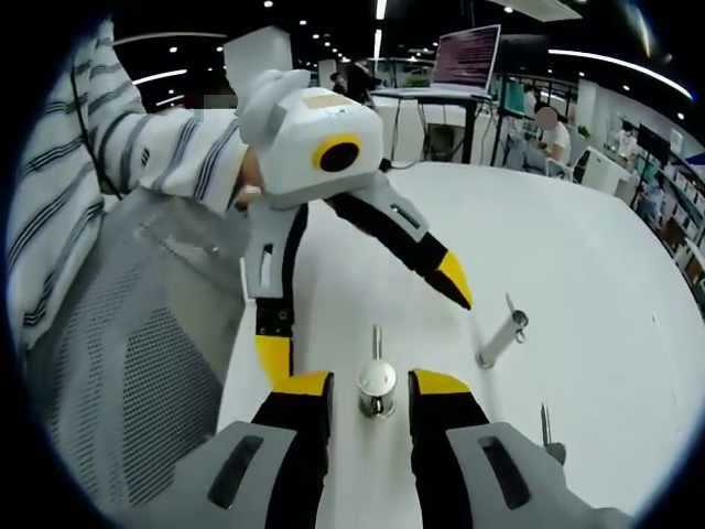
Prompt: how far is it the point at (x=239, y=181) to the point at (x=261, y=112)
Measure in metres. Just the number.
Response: 0.085

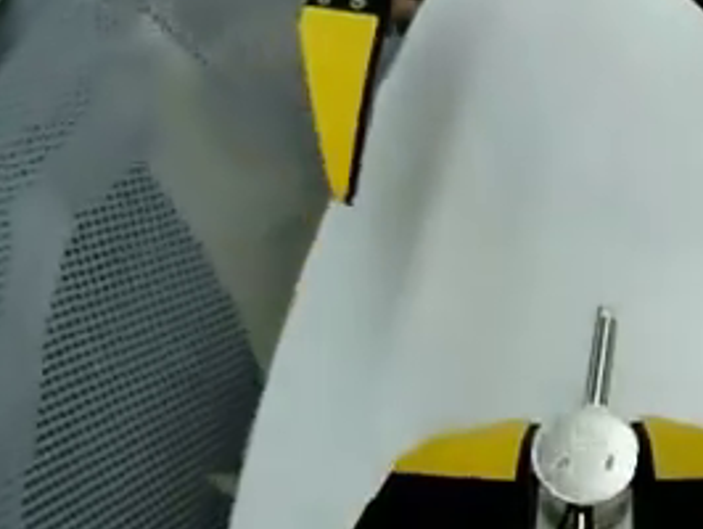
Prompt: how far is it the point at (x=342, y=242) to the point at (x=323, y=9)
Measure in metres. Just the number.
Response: 0.119

